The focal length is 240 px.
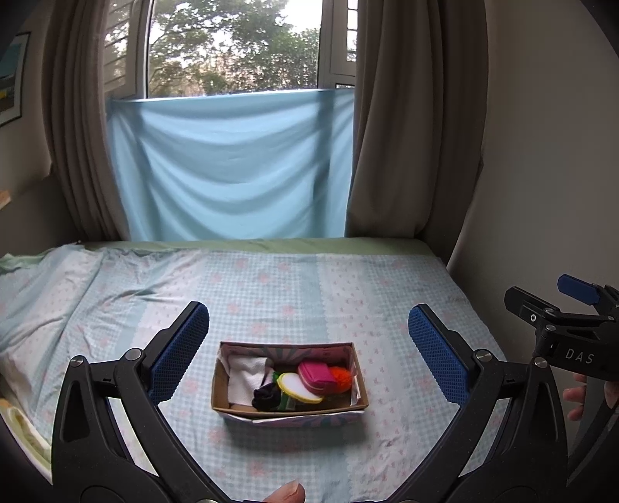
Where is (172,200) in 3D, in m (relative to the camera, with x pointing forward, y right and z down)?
(1.094, -0.724, -0.193)

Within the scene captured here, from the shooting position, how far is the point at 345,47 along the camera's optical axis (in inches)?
31.34

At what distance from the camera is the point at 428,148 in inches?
31.58

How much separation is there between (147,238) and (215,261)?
27.64 inches

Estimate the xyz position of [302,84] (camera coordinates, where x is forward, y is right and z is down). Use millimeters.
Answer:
(905, -33, -679)

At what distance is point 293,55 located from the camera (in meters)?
0.828

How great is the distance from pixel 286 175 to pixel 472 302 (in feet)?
3.478

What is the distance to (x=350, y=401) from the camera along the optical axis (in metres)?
0.462

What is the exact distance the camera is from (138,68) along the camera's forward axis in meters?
0.709

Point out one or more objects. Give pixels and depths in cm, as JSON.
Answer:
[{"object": "pink rounded pouch", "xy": [315, 377], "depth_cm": 45.0}, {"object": "pale blue cloth", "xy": [232, 170], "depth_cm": 105.4}, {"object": "orange fluffy pompom", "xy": [341, 374], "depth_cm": 48.2}, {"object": "folded white cloth", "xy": [246, 377], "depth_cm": 47.1}]

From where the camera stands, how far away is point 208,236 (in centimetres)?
123.0

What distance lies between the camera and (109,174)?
801mm

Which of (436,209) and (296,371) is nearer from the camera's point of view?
(296,371)

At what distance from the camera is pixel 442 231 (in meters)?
1.017

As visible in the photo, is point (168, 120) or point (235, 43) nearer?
point (235, 43)

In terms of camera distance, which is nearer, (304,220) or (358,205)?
(358,205)

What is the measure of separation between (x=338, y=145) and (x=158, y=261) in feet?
3.100

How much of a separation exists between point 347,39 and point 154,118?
961 mm
